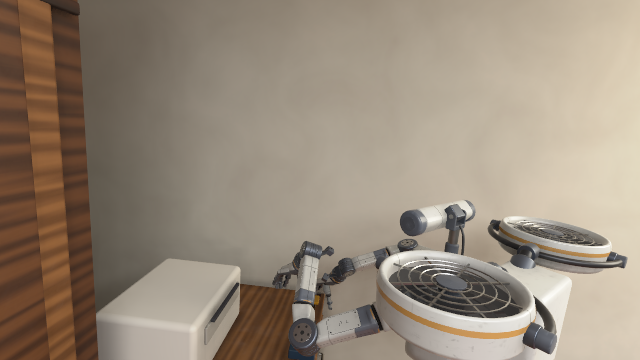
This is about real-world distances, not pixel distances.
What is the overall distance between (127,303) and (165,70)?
977 mm

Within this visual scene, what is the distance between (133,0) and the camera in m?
1.453

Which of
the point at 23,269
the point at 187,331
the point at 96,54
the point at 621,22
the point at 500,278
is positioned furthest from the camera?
the point at 96,54

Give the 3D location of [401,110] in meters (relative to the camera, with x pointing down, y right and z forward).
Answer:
(-0.294, 0.345, 1.434)

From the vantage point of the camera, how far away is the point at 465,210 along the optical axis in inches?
40.75

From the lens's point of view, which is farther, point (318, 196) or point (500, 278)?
point (318, 196)

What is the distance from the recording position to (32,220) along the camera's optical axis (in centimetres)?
60.0

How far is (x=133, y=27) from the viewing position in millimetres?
1474

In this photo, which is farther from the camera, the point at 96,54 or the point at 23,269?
the point at 96,54

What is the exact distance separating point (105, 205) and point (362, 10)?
1485mm

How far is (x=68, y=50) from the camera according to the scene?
669 mm

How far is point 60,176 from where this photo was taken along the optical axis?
2.149 feet

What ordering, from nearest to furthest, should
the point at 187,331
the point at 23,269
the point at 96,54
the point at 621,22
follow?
the point at 23,269
the point at 187,331
the point at 621,22
the point at 96,54

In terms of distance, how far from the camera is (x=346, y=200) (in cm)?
152.8

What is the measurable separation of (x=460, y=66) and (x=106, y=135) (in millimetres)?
1599

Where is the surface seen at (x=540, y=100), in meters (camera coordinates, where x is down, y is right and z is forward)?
(-0.323, 0.895, 1.376)

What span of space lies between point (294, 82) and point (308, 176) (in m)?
0.413

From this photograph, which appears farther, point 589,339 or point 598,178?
point 589,339

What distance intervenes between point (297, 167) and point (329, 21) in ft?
2.052

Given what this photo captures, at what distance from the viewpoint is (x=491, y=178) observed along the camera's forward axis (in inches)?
57.12

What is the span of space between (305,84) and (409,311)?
43.33 inches

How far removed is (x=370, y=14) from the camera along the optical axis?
4.513 feet

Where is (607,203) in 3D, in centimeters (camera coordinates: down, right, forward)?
(9.9, 120.9, 142.5)
